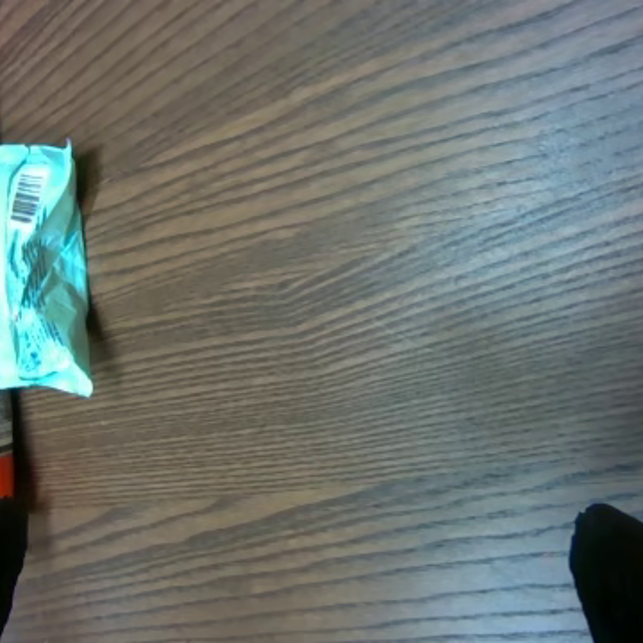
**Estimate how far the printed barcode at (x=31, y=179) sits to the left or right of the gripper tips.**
For the printed barcode at (x=31, y=179): 129 millimeters left.

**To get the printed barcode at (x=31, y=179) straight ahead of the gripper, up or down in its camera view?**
Shift up, then it points at the printed barcode at (x=31, y=179).

